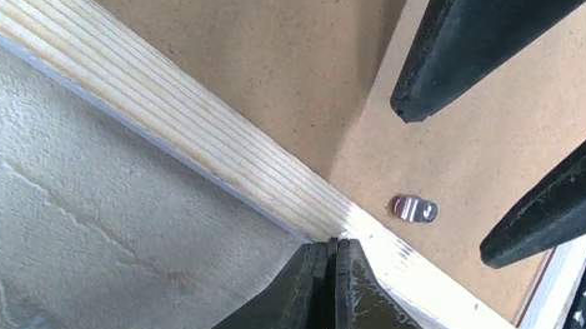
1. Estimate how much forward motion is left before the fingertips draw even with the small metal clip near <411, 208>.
Approx. 1 inch.
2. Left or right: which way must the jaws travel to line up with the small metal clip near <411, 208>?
Pretty sure it's right.
